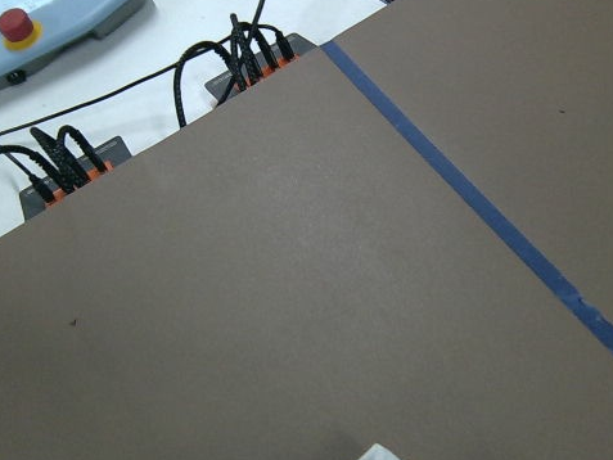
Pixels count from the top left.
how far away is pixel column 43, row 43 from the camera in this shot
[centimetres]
54.6 cm
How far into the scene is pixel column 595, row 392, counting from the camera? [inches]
10.3 in
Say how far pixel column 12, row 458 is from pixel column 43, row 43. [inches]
15.4 in
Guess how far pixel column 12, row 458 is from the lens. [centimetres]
28.9 cm
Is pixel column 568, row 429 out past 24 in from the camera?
no
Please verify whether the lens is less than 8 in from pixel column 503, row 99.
no
